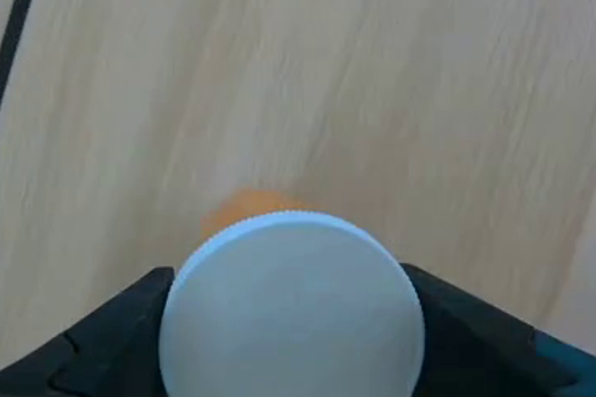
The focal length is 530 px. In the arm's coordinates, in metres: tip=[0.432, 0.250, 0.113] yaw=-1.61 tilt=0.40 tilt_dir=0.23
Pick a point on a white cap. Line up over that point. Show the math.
White cap: pixel (293, 341)
Going straight down, the gripper lands at: (279, 291)
Error right in the image ≈ 0.003 m
Error up in the image ≈ -0.005 m
Image right, in the arm's axes = (cos(yaw), sin(yaw)) = (cos(-1.61), sin(-1.61)) = (-0.039, -0.999)
Image up, in the arm's axes = (-sin(yaw), cos(yaw)) = (0.999, -0.039)
Move = error right × image right + error up × image up = 0.003 × (-0.039, -0.999) + (-0.005) × (0.999, -0.039) = (-0.005, -0.003) m
New position = tip + move = (0.432, 0.250) + (-0.005, -0.003) = (0.427, 0.247) m
Distance to move = √((-0.005)² + (-0.003)²) = 0.006 m
Lined up before the move (within 0.02 m)? 0.006 < 0.02, so yes
